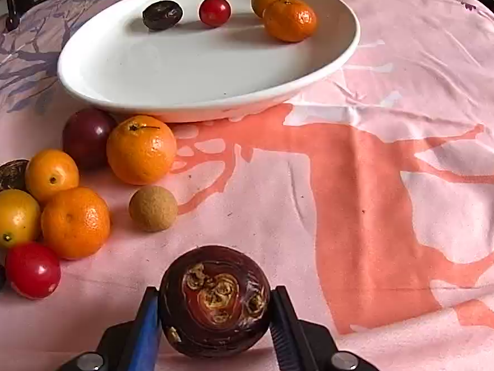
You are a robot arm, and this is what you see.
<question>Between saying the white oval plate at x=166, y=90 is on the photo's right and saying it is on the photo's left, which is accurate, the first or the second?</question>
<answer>the second</answer>
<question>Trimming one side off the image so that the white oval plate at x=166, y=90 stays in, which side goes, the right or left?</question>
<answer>right</answer>
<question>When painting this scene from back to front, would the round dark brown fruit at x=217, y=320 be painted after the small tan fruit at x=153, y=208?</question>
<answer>yes</answer>
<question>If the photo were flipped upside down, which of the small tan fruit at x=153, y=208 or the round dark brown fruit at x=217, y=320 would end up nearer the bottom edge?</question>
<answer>the small tan fruit</answer>
